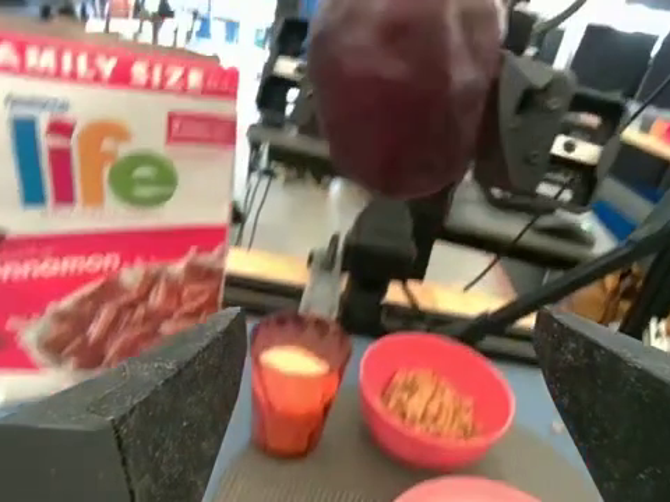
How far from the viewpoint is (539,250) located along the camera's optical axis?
0.83 metres

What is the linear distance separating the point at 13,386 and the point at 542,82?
18.60 inches

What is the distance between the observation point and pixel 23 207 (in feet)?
1.11

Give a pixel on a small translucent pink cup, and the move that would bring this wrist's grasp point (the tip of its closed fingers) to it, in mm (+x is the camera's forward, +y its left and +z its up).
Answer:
(293, 399), offset (257, 48, -100)

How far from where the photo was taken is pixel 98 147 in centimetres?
33.5

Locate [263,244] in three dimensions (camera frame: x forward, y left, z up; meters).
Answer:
(2.441, 0.382, 0.033)

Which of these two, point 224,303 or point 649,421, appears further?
point 224,303

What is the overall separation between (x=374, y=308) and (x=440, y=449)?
0.823ft

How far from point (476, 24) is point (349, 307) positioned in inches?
19.49

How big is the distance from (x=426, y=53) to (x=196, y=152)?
27.8 cm

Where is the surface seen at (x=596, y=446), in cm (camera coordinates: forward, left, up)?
(8.2, -4.9, -3.7)

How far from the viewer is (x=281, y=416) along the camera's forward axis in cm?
37.6

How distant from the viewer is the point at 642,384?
70mm

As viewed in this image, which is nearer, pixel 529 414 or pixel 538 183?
pixel 538 183

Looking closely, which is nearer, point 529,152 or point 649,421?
point 649,421

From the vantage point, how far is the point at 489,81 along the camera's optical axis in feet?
0.47

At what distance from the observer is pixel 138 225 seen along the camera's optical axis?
380mm

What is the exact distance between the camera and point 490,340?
2.020 ft
